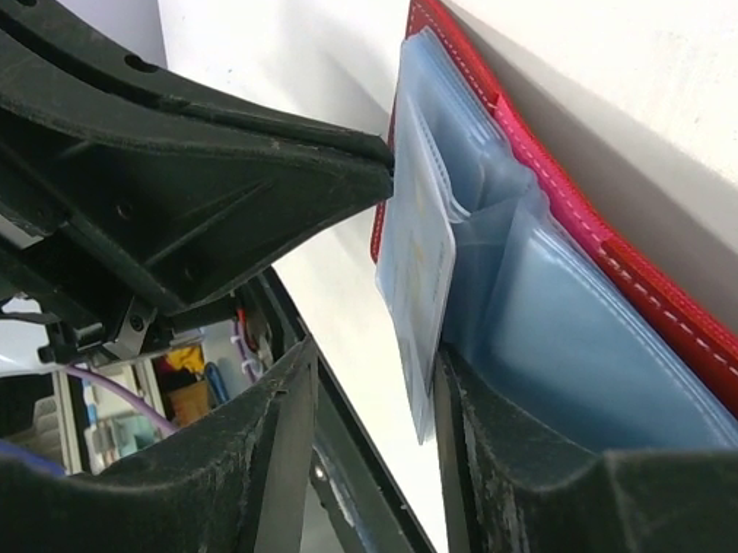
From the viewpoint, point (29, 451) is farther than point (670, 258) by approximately 220 cm.
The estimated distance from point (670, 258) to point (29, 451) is 270 cm.
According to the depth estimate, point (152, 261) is 18 cm from the camera.
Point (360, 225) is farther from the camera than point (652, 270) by 14 cm.
